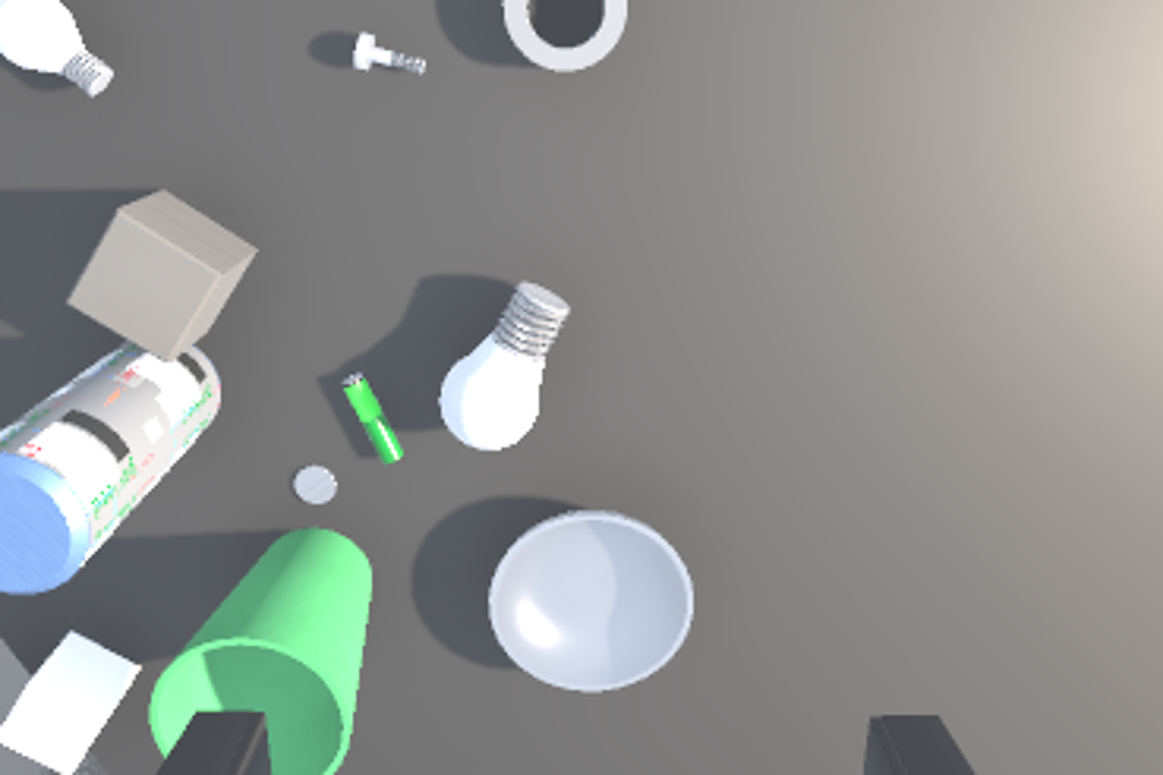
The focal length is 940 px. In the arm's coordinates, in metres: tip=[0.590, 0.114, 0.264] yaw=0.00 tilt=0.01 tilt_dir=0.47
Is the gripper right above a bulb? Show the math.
Bulb: at (502, 373)
Going straight down, the gripper lands at: (566, 253)
Error right in the picture ≈ -0.027 m
Error up in the picture ≈ -0.044 m
Picture right, in the arm's axes = (cos(yaw), sin(yaw)) = (cos(0.00), sin(0.00)) = (1.000, 0.000)
Picture up, in the arm's axes = (-sin(yaw), cos(yaw)) = (0.000, 1.000)
Move = error right × picture right + error up × picture up = -0.027 × (1.000, 0.000) + (-0.044) × (0.000, 1.000) = (-0.027, -0.044) m
New position = tip + move = (0.590, 0.114) + (-0.027, -0.044) = (0.563, 0.070) m
Distance to move = √((-0.027)² + (-0.044)²) = 0.052 m
Lined up (within 0.02 m)? 0.052 ≥ 0.02, so no
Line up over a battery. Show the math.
Battery: at (373, 417)
Going straight down, the gripper lands at: (566, 253)
Error right in the picture ≈ -0.089 m
Error up in the picture ≈ -0.076 m
Picture right, in the arm's axes = (cos(yaw), sin(yaw)) = (cos(0.00), sin(0.00)) = (1.000, 0.000)
Picture up, in the arm's axes = (-sin(yaw), cos(yaw)) = (0.000, 1.000)
Move = error right × picture right + error up × picture up = -0.089 × (1.000, 0.000) + (-0.076) × (0.000, 1.000) = (-0.089, -0.076) m
New position = tip + move = (0.590, 0.114) + (-0.089, -0.076) = (0.501, 0.038) m
Distance to move = √((-0.089)² + (-0.076)²) = 0.117 m
Lined up already (within 0.02 m)? 0.117 ≥ 0.02, so no
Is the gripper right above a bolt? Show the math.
Bolt: at (379, 55)
Going straight down, the gripper lands at: (566, 253)
Error right in the picture ≈ -0.078 m
Error up in the picture ≈ 0.085 m
Picture right, in the arm's axes = (cos(yaw), sin(yaw)) = (cos(0.00), sin(0.00)) = (1.000, 0.000)
Picture up, in the arm's axes = (-sin(yaw), cos(yaw)) = (0.000, 1.000)
Move = error right × picture right + error up × picture up = -0.078 × (1.000, 0.000) + 0.085 × (0.000, 1.000) = (-0.078, 0.085) m
New position = tip + move = (0.590, 0.114) + (-0.078, 0.085) = (0.512, 0.199) m
Distance to move = √((-0.078)² + 0.085²) = 0.115 m
Lined up (within 0.02 m)? 0.115 ≥ 0.02, so no
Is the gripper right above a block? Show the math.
Block: at (162, 275)
Going straight down, the gripper lands at: (566, 253)
Error right in the picture ≈ -0.162 m
Error up in the picture ≈ 0.000 m
Picture right, in the arm's axes = (cos(yaw), sin(yaw)) = (cos(0.00), sin(0.00)) = (1.000, 0.000)
Picture up, in the arm's axes = (-sin(yaw), cos(yaw)) = (0.000, 1.000)
Move = error right × picture right + error up × picture up = -0.162 × (1.000, 0.000) + 0.000 × (0.000, 1.000) = (-0.162, 0.000) m
New position = tip + move = (0.590, 0.114) + (-0.162, 0.000) = (0.428, 0.114) m
Distance to move = √((-0.162)² + 0.000²) = 0.162 m
Lined up (within 0.02 m)? 0.162 ≥ 0.02, so no
